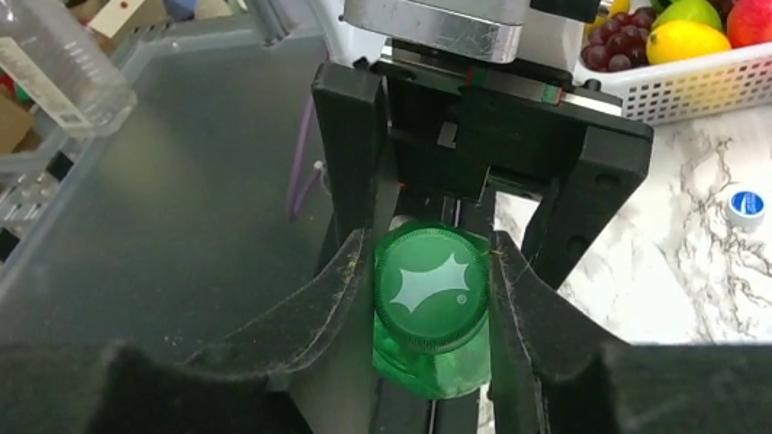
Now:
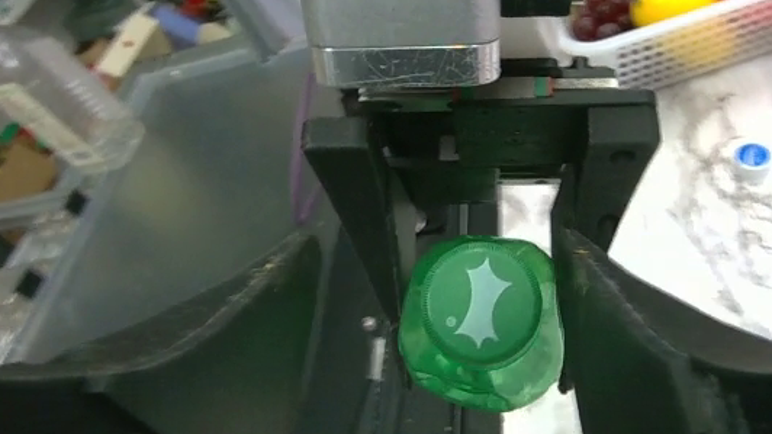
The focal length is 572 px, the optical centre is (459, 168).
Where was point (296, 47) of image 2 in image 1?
[302, 34]
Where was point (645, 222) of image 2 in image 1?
[634, 256]
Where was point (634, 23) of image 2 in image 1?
[648, 61]
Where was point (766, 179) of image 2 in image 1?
[759, 228]
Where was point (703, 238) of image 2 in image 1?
[689, 279]
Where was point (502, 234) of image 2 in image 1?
hidden
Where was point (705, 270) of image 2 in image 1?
[689, 311]
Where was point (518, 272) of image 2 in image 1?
moved
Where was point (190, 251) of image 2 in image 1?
[174, 230]
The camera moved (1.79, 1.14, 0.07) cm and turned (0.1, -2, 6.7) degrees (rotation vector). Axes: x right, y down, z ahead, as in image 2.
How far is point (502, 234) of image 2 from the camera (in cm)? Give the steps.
Same point in image 1: hidden, so can't triangulate
Estimated depth ≈ 50.5 cm
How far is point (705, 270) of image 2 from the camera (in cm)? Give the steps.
Same point in image 1: (689, 311)
Lens distortion: small
With the camera's turn undone = (689, 311) rotated by (-0.1, 2, -6.7) degrees = (728, 285)
Shift in x = 728 − 705 = 23 px
Pixels from centre = 728 − 459 = 269 px
Depth = (focal length × move right − pixels from centre × move ahead) / shift = (572 × 1.79 − 269 × 0.07) / 23 = (1023.88 − 18.83) / 23 = 1005.05 / 23 = 43.7 cm
